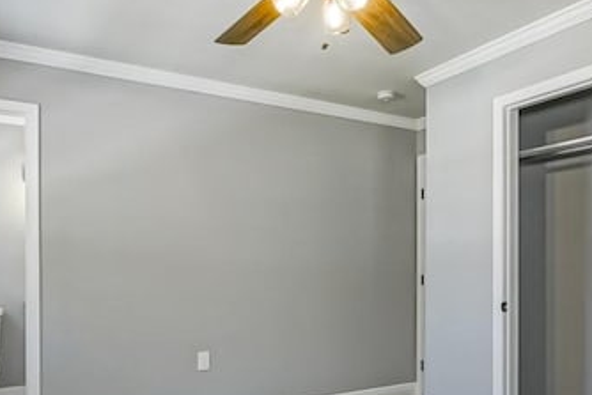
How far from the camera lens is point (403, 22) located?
2.05 metres

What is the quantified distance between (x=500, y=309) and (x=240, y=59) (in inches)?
83.4

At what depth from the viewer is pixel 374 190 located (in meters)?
4.46

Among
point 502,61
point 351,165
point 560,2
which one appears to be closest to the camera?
point 560,2

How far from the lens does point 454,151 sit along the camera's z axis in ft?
11.1

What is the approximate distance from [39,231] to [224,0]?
1.71 m

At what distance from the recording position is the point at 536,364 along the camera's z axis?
352 centimetres

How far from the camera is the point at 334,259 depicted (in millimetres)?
4232

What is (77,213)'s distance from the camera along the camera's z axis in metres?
3.38

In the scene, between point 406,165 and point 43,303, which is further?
point 406,165

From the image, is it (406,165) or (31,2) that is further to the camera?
(406,165)

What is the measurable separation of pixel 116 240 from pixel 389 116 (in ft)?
7.73

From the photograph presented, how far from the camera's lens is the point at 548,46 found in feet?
9.46

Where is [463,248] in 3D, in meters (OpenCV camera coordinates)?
(1.02, 0.32, 3.26)

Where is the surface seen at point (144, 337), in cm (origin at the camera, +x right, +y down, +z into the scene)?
(-96, 90, 348)

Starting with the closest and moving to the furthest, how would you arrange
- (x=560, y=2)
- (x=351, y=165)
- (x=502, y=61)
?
(x=560, y=2) → (x=502, y=61) → (x=351, y=165)

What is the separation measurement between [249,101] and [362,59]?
970 mm

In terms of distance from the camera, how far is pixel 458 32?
300 centimetres

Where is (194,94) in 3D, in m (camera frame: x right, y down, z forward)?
(-0.67, -0.67, 3.81)

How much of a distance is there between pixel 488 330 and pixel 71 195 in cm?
259

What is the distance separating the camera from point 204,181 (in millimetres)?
3791

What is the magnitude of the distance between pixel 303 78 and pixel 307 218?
1.03 meters

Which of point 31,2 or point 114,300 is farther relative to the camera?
point 114,300
